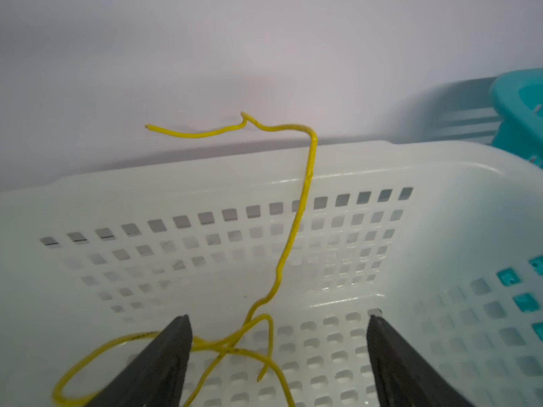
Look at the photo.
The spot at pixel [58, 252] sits 107 millimeters from the camera.
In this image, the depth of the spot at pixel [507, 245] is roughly 101 millimeters.
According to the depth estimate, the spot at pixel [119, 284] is 126 millimeters from the camera.
